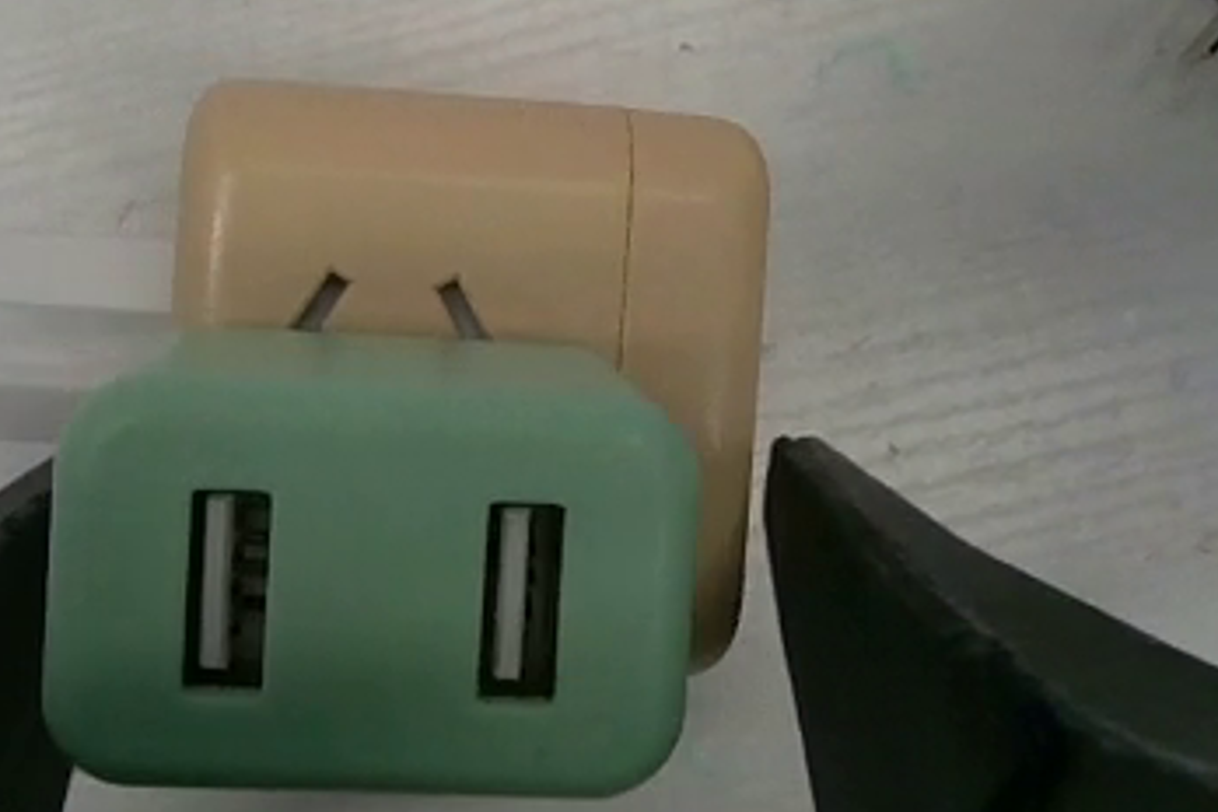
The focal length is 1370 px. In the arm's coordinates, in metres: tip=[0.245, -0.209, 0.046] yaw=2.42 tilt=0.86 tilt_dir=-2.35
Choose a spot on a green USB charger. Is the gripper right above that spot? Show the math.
Green USB charger: pixel (355, 561)
Going straight down, the gripper lands at: (447, 463)
Gap right in the image ≈ -0.008 m
Gap up in the image ≈ 0.004 m
Image right, in the arm's axes = (cos(yaw), sin(yaw)) = (cos(2.42), sin(2.42)) = (-0.751, 0.661)
Image up, in the arm's axes = (-sin(yaw), cos(yaw)) = (-0.661, -0.751)
Move = gap right × image right + gap up × image up = -0.008 × (-0.751, 0.661) + 0.004 × (-0.661, -0.751) = (0.003, -0.008) m
Goal = tip + move = (0.245, -0.209) + (0.003, -0.008) = (0.248, -0.217) m
Distance to move = √(0.003² + (-0.008)²) = 0.009 m
Lined up (within 0.02 m)? 0.009 < 0.02, so yes
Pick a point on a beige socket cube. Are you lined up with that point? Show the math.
Beige socket cube: pixel (565, 225)
Going straight down, the gripper lands at: (447, 463)
Gap right in the image ≈ 0.011 m
Gap up in the image ≈ 0.026 m
Image right, in the arm's axes = (cos(yaw), sin(yaw)) = (cos(2.42), sin(2.42)) = (-0.751, 0.661)
Image up, in the arm's axes = (-sin(yaw), cos(yaw)) = (-0.661, -0.751)
Move = gap right × image right + gap up × image up = 0.011 × (-0.751, 0.661) + 0.026 × (-0.661, -0.751) = (-0.025, -0.012) m
Goal = tip + move = (0.245, -0.209) + (-0.025, -0.012) = (0.220, -0.221) m
Distance to move = √((-0.025)² + (-0.012)²) = 0.028 m
Lined up (within 0.02 m)? 0.028 ≥ 0.02, so no
